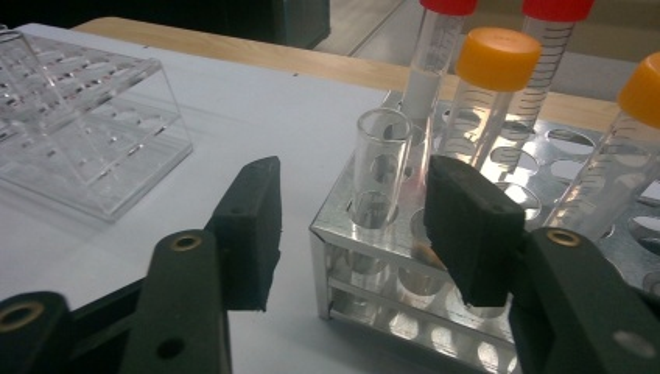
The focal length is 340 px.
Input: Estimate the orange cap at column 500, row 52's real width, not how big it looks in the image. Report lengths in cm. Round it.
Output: roughly 2 centimetres
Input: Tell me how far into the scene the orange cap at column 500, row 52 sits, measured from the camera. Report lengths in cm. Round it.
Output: roughly 9 centimetres
